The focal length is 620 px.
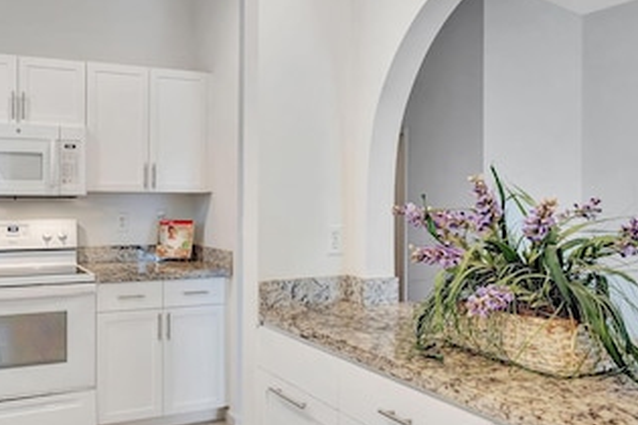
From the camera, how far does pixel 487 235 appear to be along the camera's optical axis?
174cm

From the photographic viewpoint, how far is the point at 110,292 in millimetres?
3193

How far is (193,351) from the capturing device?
3.47 metres

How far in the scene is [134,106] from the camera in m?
3.54

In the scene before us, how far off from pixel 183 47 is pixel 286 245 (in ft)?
7.15

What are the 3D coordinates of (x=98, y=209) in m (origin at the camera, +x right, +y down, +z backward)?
(-1.38, -0.02, -3.71)

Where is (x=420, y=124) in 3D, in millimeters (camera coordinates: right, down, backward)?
(674, -618, -4485)

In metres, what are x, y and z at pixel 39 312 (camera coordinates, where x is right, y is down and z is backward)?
(-1.40, 0.51, -2.95)

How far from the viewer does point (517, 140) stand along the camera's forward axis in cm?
437

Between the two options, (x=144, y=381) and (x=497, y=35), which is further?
(x=497, y=35)

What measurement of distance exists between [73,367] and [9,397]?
34 cm

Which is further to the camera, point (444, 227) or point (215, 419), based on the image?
point (215, 419)

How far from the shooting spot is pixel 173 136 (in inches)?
145

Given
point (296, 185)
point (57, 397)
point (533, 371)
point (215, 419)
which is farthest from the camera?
point (215, 419)

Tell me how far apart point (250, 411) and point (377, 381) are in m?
0.81

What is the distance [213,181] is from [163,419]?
1413 millimetres

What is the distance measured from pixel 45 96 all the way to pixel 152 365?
161 centimetres

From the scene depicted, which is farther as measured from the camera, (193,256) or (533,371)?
(193,256)

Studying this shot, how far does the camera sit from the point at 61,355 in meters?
3.03

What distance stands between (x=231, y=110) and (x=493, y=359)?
7.38 feet

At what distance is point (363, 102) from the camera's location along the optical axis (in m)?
2.39

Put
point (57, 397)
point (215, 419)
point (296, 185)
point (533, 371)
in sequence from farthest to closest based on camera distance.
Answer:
1. point (215, 419)
2. point (57, 397)
3. point (296, 185)
4. point (533, 371)

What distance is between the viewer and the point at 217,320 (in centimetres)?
354
